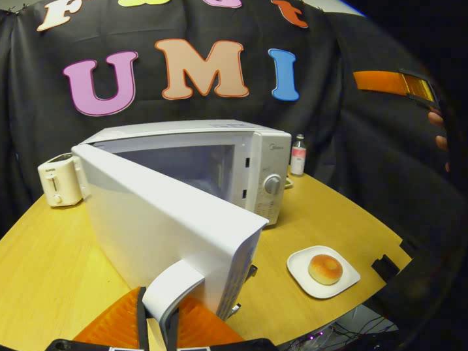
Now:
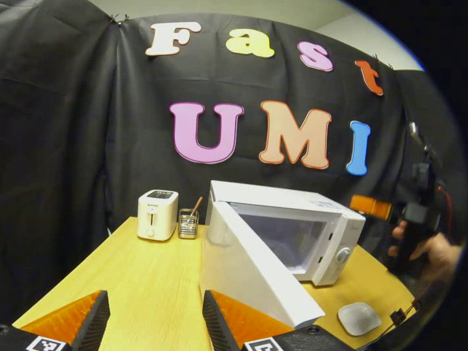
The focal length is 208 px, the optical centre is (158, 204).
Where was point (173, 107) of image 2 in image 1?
[66, 70]
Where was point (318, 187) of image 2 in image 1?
[237, 115]
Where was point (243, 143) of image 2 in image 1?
[143, 86]
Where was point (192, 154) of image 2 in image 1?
[93, 108]
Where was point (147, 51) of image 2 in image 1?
[38, 28]
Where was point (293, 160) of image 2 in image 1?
[204, 92]
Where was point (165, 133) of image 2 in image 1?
[64, 96]
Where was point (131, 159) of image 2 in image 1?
[35, 131]
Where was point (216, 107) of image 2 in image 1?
[108, 58]
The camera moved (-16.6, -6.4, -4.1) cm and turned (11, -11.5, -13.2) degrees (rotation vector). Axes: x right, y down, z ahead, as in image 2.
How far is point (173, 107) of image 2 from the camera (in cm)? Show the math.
Match in image 1: (66, 70)
Lens distortion: too large to triangulate
Depth by eye ≈ 82.0 cm
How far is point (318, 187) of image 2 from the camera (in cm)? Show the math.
Match in image 1: (237, 115)
Lens distortion: too large to triangulate
Depth by eye ≈ 73.0 cm
